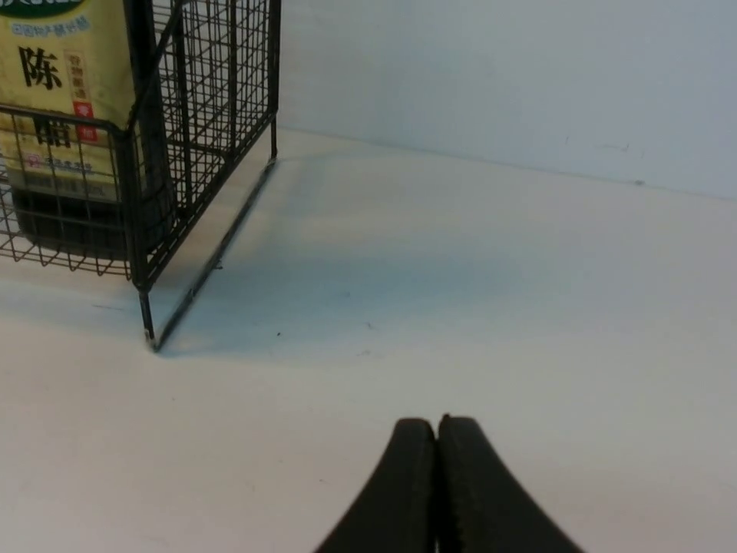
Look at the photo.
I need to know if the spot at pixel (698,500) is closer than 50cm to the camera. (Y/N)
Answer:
Y
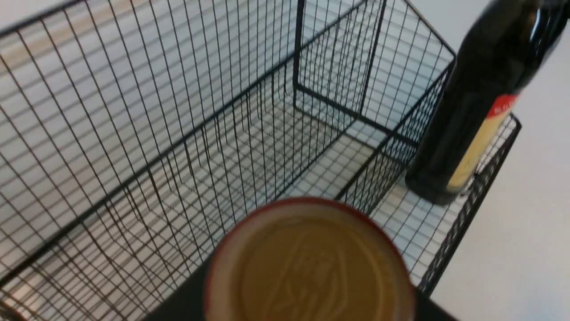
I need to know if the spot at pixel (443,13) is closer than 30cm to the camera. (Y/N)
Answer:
N
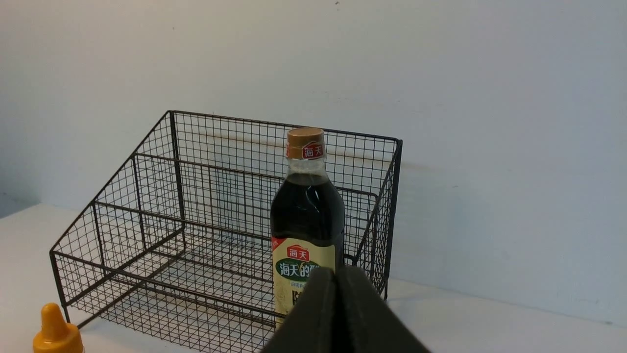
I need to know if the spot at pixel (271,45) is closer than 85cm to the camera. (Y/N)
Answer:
Y
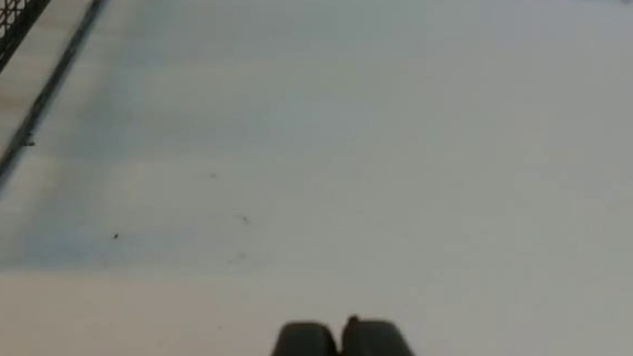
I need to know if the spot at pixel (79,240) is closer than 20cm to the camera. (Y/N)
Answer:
N
